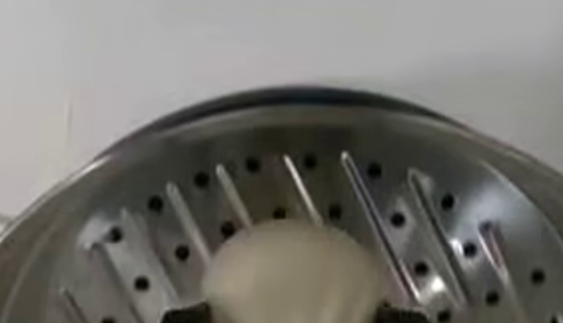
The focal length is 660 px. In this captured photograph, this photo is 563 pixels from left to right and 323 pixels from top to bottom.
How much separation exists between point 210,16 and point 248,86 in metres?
0.050

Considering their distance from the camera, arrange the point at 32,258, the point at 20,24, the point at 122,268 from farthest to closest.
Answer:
1. the point at 20,24
2. the point at 122,268
3. the point at 32,258

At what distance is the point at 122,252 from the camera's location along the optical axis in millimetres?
286

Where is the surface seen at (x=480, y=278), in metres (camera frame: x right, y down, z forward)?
(0.089, 0.053, 0.296)

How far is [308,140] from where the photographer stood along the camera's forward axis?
28.5cm

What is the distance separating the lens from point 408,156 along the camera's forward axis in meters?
0.290

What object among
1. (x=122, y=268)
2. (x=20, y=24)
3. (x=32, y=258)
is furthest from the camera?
(x=20, y=24)

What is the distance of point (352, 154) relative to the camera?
0.948 feet

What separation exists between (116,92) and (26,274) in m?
0.184

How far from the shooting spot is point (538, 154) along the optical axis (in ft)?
1.428

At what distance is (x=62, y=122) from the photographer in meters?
0.420

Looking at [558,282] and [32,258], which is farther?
[558,282]

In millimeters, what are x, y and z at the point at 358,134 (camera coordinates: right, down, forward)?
(33, -12, 285)

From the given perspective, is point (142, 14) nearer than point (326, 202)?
No

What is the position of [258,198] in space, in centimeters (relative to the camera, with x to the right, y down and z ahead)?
(-1.0, 1.6, 29.0)

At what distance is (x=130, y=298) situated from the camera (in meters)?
0.290

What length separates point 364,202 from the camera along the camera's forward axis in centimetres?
29.3

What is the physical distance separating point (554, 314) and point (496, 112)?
167mm

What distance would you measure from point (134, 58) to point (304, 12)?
0.112 m

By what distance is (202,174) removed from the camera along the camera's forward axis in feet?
0.932

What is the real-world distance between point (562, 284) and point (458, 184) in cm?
6.5

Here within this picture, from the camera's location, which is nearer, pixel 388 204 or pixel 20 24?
pixel 388 204
